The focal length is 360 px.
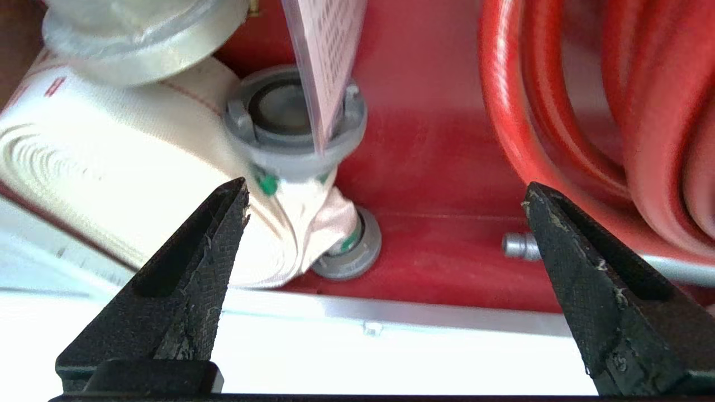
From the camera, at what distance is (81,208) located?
0.967ft

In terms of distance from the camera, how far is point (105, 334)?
0.069 m

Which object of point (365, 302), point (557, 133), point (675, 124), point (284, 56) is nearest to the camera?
point (675, 124)

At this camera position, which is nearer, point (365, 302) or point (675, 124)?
point (675, 124)

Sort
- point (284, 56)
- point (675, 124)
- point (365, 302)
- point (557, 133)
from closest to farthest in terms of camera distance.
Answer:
point (675, 124) < point (557, 133) < point (284, 56) < point (365, 302)

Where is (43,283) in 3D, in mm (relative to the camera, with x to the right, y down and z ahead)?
(-351, 91, 401)

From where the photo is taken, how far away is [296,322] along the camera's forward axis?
399 mm

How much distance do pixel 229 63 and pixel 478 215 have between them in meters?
0.359

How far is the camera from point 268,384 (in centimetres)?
37.1

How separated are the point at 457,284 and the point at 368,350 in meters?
0.146

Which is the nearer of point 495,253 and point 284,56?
point 284,56

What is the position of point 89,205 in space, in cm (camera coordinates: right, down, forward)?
(-21.8, 0.3, 29.2)

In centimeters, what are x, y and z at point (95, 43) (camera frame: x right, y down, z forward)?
(-12.2, -7.3, 16.6)

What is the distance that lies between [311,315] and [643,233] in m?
0.305

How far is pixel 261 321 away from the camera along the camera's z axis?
0.405 metres

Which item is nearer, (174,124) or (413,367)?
(174,124)

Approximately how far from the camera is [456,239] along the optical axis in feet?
1.600

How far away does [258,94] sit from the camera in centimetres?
27.3

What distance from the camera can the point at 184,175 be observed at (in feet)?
0.839

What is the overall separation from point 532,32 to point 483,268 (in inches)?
13.10

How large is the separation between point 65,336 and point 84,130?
41.3 centimetres

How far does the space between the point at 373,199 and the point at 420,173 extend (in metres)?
0.087

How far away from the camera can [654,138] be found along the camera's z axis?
159 millimetres
